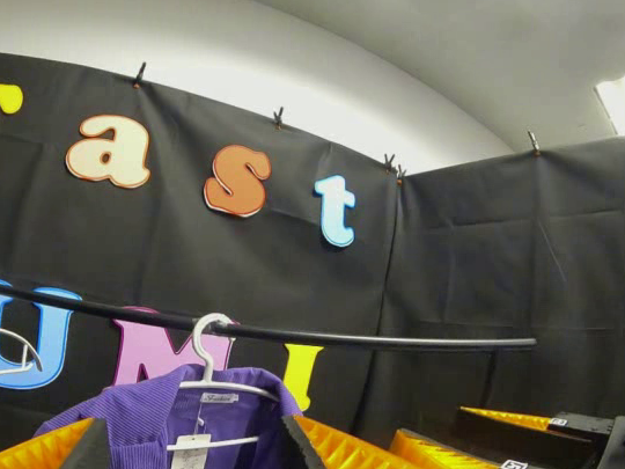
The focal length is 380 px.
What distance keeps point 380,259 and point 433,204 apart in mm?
291

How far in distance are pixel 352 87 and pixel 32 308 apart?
1.952 metres

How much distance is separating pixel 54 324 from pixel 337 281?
2.751ft

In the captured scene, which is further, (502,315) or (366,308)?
(366,308)

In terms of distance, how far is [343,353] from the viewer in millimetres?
1170

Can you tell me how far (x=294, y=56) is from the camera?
1.846m

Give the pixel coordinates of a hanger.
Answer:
(207,374)

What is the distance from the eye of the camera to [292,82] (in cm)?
175.1

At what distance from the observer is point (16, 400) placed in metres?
0.555

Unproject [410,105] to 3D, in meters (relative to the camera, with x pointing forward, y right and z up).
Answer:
(2.172, 0.663, 0.894)

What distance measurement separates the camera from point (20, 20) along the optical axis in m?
0.996

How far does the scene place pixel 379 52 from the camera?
7.585ft

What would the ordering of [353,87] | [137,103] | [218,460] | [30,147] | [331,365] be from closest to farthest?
1. [218,460]
2. [30,147]
3. [137,103]
4. [331,365]
5. [353,87]

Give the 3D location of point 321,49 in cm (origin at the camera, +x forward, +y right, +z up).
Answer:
(198.1, 13.3, 124.1)

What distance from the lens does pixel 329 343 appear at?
39.9 centimetres

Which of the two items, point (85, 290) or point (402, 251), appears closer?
point (85, 290)

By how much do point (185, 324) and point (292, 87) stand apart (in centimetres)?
165.3

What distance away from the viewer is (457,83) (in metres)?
2.376
